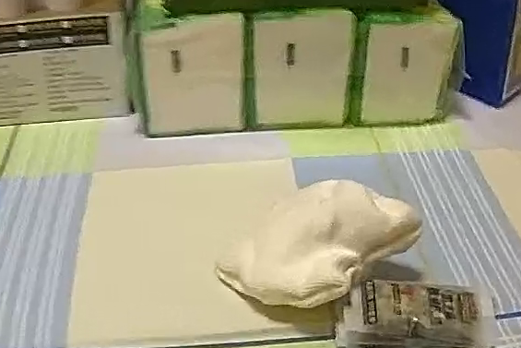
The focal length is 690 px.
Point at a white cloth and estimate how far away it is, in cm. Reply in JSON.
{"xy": [308, 251], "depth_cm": 36.1}
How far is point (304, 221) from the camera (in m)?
0.362
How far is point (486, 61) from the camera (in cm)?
54.2
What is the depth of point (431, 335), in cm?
34.7
